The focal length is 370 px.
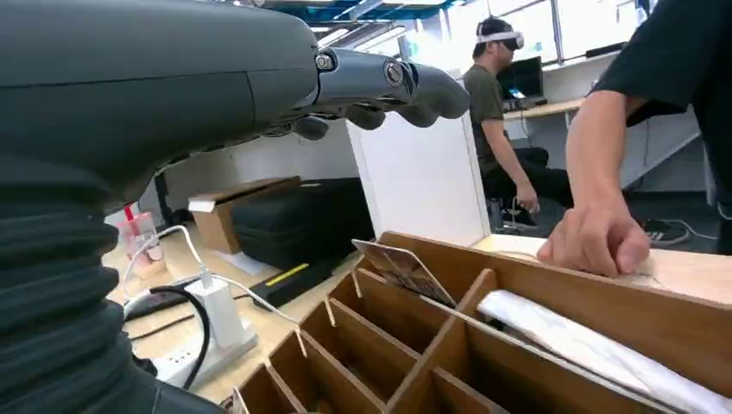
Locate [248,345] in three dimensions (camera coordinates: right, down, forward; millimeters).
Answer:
(-135, 149, 401)

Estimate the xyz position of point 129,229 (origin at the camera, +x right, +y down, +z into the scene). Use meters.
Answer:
(-0.542, 0.047, 0.821)

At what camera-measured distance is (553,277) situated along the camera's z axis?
0.15 m

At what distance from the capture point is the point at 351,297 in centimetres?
25.5

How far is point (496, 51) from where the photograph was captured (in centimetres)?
166.7

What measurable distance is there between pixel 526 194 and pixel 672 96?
1238mm

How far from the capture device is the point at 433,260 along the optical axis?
20.9 cm

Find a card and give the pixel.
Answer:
(401, 272)

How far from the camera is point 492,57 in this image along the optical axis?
1684 millimetres

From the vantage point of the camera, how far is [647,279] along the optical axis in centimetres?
33.8

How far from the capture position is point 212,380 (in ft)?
1.19

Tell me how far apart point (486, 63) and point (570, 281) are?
176.5 cm

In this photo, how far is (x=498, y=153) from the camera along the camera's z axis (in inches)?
66.28
